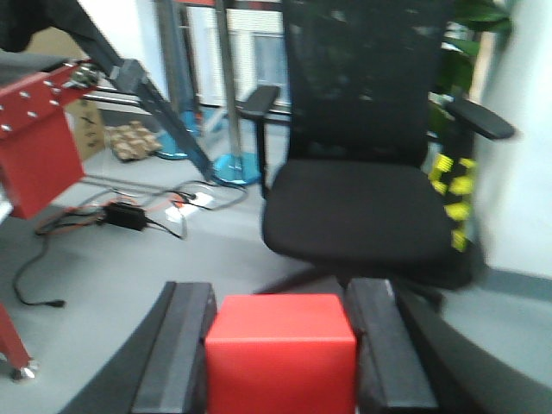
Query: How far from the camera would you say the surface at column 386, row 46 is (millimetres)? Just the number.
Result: 1241
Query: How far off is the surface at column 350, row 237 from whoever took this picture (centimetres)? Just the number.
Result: 105.4
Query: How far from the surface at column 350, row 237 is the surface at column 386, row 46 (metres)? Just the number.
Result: 0.584
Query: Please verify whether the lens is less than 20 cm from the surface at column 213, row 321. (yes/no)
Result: yes
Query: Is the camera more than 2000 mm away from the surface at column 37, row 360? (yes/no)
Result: no
